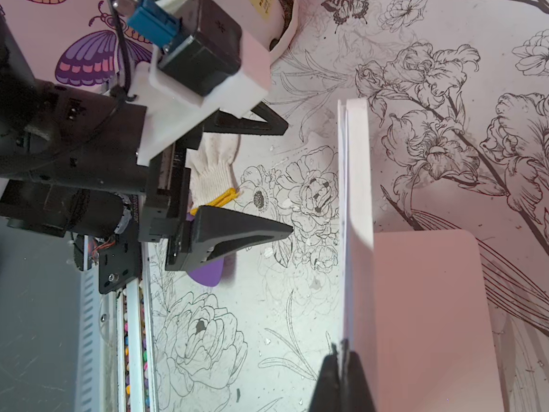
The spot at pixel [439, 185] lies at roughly 29.2 cm from the camera.
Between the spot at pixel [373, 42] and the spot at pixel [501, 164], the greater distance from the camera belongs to the spot at pixel [373, 42].
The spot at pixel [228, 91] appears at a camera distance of 16.8 cm.
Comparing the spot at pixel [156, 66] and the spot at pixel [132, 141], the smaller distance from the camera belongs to the spot at pixel [156, 66].
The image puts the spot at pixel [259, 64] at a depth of 16.8 cm.
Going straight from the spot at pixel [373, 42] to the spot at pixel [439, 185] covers 20.4 cm.
